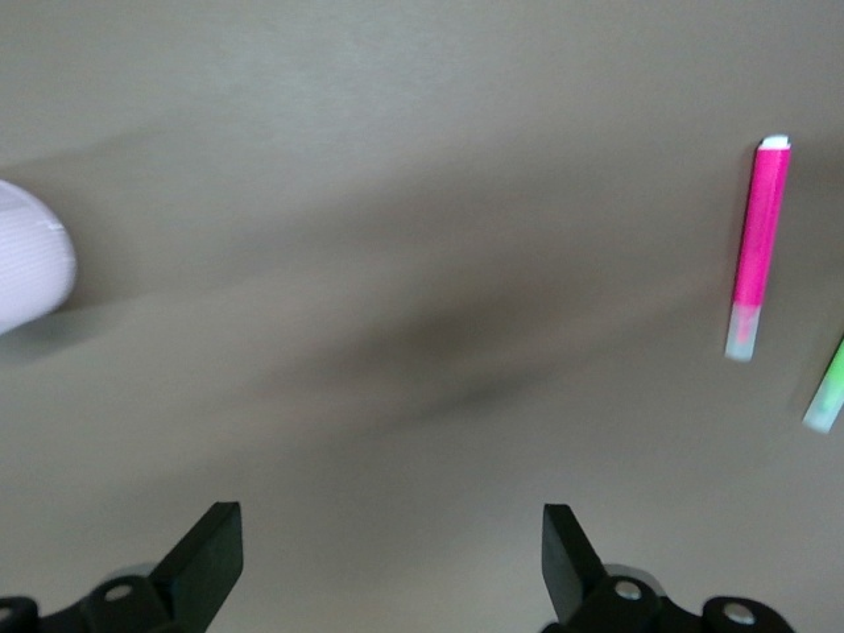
Q1. Would the pink marker at pixel (774, 150) remain out ahead of the end effector after it moves 20 centimetres forward? Yes or no?
A1. no

Q2. Do we move right or left to line up with the pink marker at pixel (774, 150)?
A2. right

Q3. What vertical jog, in the gripper frame, puts the fingertips in line with the pink marker at pixel (774, 150)? (in cm) Roughly is fine. Just the number. Use signs: + is up.
A3. +14

